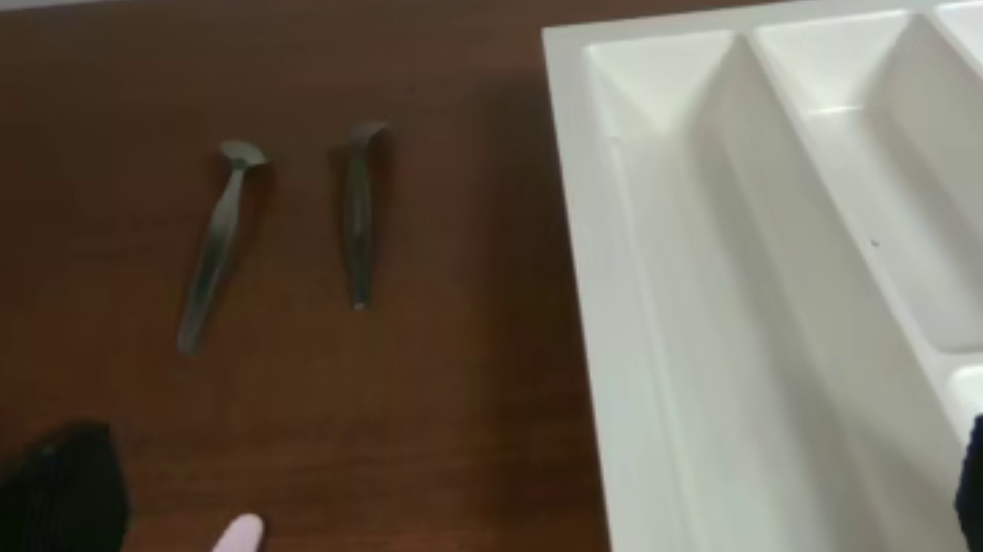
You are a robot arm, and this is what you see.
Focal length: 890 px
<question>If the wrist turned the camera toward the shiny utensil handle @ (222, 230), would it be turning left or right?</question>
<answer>Left</answer>
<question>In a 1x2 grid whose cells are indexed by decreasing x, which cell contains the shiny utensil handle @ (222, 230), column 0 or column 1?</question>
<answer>Column 1</answer>
